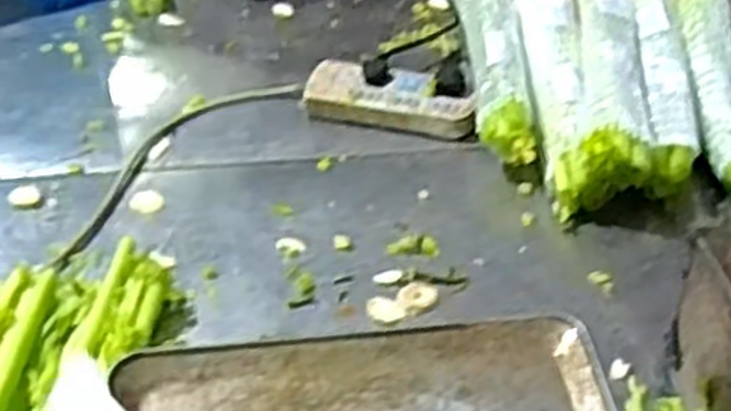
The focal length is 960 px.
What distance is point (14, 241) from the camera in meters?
0.896

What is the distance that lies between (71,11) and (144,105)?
0.229 meters

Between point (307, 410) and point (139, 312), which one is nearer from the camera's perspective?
point (307, 410)

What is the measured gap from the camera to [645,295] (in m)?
0.813

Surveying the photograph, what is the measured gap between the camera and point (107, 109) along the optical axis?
3.415 ft

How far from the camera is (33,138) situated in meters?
1.013

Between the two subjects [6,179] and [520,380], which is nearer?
[520,380]

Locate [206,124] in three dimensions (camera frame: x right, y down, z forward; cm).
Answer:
(-16.9, -8.6, 102.8)

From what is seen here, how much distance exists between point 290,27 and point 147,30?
173mm

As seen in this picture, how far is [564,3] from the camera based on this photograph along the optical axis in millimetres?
1080

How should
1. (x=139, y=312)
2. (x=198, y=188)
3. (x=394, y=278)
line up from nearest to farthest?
(x=139, y=312), (x=394, y=278), (x=198, y=188)

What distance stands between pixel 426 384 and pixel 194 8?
2.382 ft

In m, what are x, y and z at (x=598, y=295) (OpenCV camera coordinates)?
(0.201, 0.077, 0.826)

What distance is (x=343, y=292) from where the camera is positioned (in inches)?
32.99

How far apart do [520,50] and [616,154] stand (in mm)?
215

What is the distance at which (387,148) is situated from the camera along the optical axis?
982 millimetres

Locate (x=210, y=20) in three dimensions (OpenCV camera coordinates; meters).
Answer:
(-0.191, -0.228, 1.192)

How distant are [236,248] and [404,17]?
1.414 feet

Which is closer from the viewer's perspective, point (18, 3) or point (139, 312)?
point (139, 312)

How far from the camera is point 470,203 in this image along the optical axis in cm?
92.0

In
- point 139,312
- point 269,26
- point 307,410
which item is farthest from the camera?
point 269,26

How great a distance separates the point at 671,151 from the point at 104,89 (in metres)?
0.603

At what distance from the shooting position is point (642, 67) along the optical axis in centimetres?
98.3
